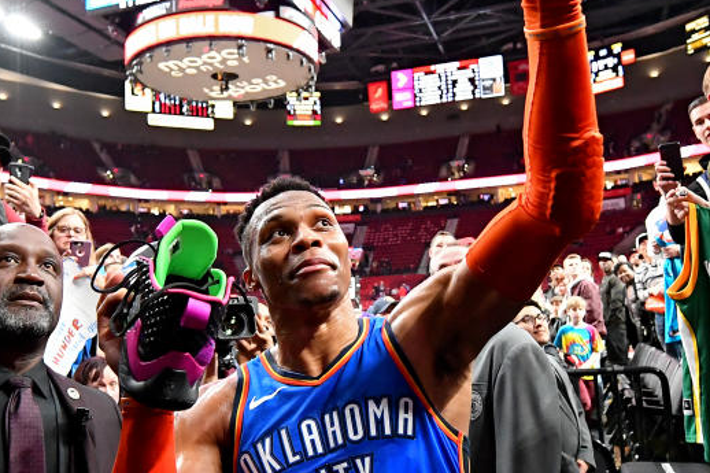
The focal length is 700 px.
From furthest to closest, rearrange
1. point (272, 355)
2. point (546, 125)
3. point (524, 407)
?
point (524, 407) → point (272, 355) → point (546, 125)

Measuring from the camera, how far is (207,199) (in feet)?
94.4

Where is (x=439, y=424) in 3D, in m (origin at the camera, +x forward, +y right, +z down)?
(1.80, 0.21, 0.48)

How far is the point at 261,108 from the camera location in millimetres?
27772

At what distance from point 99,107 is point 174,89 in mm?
16146

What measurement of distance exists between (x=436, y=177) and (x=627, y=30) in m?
10.3

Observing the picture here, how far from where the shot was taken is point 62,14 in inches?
625

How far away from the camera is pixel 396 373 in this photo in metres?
1.80

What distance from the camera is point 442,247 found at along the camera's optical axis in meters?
3.24

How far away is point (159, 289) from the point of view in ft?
4.63

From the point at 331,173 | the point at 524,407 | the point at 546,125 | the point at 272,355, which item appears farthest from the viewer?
the point at 331,173

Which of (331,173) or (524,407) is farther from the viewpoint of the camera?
(331,173)

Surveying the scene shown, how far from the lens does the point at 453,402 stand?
1.88m

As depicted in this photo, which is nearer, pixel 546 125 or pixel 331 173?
pixel 546 125

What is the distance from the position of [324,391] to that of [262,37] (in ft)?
26.7

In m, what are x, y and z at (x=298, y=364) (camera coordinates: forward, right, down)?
(1.91, -0.16, 0.35)

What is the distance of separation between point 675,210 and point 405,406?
8.27 ft

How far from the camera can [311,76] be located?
428 inches

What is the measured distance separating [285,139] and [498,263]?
29.4 m

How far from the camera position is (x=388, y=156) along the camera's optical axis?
32.2m

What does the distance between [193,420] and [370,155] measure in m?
29.9

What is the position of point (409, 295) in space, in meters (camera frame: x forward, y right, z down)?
(2.03, 0.15, 0.17)
